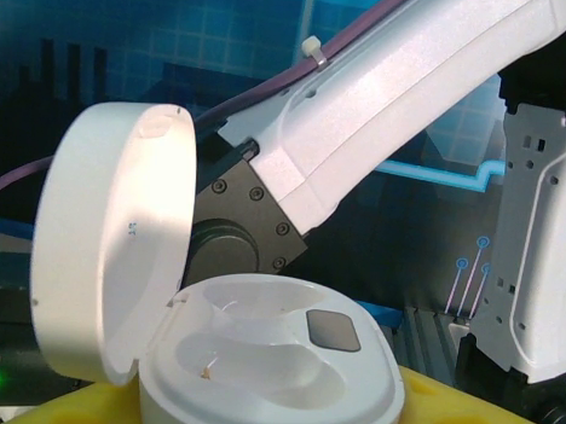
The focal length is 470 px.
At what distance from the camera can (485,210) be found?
671mm

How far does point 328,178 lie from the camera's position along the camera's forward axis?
221 millimetres

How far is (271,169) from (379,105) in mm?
61

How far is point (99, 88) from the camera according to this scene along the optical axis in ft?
2.297

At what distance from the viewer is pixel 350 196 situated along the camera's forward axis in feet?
2.269

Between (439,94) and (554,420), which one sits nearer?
(439,94)

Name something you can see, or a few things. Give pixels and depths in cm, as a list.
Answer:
- charging case (270, 406): 5.8 cm

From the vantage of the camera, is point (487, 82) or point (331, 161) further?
point (487, 82)

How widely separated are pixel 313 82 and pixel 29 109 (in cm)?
66.0

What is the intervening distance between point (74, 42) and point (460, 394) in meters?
0.750

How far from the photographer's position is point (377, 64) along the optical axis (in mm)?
217

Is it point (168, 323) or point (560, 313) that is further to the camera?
point (560, 313)

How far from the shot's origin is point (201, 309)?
0.078m

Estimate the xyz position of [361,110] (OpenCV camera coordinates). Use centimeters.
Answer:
(3.6, -4.7, 22.0)

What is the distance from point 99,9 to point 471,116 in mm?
538

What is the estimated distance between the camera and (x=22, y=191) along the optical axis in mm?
775

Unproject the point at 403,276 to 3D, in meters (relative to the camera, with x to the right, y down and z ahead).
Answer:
(0.181, 0.097, 0.716)

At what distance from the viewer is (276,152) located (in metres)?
0.207
